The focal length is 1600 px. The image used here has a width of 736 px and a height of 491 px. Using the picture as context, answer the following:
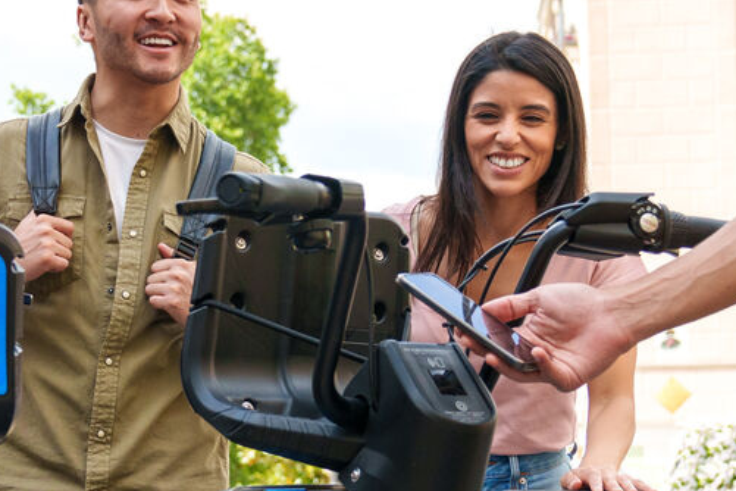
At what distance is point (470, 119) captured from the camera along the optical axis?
122 inches

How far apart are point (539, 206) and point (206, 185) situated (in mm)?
652

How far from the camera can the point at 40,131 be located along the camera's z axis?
117 inches

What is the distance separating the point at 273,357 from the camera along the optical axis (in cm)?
208

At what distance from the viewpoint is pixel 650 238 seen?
191 centimetres

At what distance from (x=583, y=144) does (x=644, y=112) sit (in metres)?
19.6

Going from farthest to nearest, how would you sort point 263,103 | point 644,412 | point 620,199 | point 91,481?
point 263,103 → point 644,412 → point 91,481 → point 620,199

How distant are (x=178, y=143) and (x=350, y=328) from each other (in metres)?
1.08

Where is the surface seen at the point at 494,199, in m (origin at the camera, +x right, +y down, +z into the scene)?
(0.24, -0.09, 3.08)

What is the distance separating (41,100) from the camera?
2804 cm

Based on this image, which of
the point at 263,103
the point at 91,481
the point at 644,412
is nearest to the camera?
the point at 91,481

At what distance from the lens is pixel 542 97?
309 cm

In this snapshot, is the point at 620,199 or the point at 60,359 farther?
the point at 60,359

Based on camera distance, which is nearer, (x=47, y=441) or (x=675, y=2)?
(x=47, y=441)

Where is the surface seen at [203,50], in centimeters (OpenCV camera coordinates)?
(-270, -319, 2655)

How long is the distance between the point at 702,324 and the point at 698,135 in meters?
2.67

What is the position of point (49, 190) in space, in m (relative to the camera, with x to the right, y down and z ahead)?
(-0.57, -0.10, 2.89)

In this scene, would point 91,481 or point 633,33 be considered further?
point 633,33

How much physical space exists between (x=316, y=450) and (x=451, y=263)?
4.12 feet

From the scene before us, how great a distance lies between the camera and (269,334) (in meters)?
2.08

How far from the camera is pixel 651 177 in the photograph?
2213 centimetres

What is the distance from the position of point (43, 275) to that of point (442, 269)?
2.46ft

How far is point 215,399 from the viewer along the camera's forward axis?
1955mm
